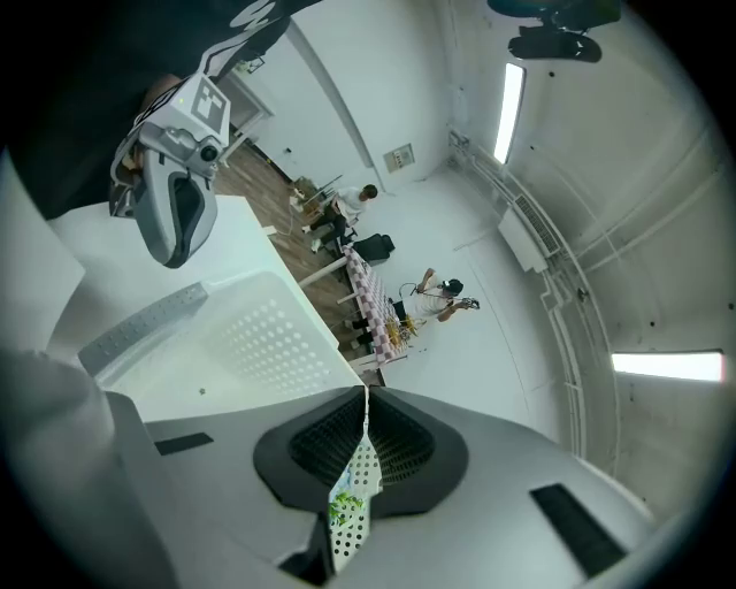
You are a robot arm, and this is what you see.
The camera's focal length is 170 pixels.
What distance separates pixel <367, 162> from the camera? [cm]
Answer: 257.9
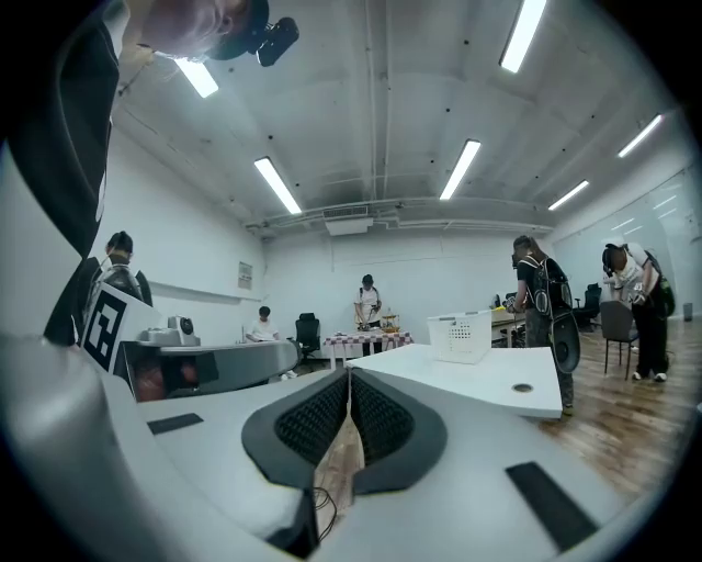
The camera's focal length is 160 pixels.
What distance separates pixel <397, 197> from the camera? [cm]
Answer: 346.5
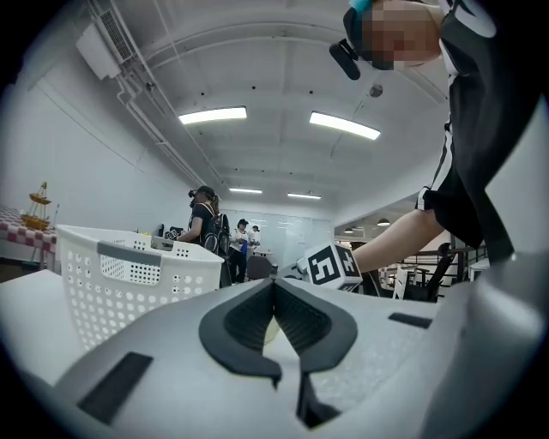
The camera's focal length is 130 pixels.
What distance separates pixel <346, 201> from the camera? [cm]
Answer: 478.4
